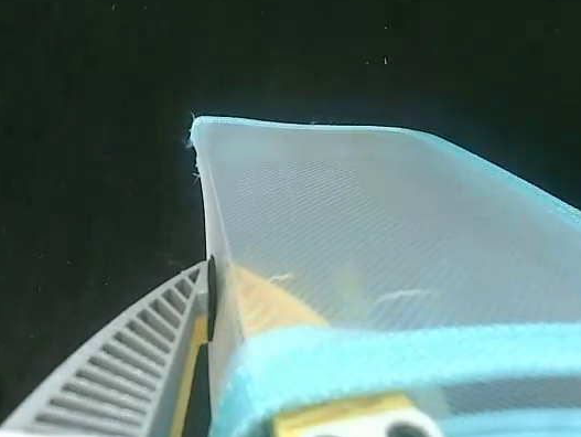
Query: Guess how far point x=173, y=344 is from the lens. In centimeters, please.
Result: Looks like 10.6 centimeters.
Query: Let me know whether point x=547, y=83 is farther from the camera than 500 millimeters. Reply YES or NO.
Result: NO
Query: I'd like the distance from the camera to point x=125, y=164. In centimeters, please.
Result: Point x=125, y=164 sits about 29.0 centimeters away.
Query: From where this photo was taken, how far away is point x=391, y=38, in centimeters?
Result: Depth: 31.2 centimeters.
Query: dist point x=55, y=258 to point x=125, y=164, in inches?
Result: Estimated: 2.6 inches.
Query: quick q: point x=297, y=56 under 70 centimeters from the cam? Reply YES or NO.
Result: YES
